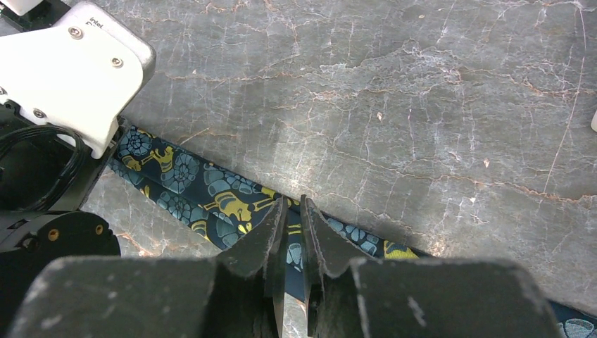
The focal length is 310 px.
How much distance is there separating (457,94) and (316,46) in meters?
0.11

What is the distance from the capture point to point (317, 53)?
0.766 ft

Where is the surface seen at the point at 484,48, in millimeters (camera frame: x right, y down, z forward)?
(120, -78, 194)

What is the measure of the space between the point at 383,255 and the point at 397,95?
108 millimetres

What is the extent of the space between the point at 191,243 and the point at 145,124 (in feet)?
0.40

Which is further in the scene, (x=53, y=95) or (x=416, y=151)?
(x=416, y=151)

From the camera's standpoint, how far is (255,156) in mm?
242

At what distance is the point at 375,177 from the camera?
0.686ft

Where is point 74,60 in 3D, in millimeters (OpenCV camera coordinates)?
(-105, -52, 142)

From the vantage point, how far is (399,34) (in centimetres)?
21.3

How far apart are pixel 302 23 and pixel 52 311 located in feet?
0.81

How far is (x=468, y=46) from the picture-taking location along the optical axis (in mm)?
197

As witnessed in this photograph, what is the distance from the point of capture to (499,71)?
0.623 feet

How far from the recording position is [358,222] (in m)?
0.21

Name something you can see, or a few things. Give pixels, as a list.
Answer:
- tie strip [211, 193]

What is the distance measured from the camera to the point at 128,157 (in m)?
0.27

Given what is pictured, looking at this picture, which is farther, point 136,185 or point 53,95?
point 136,185
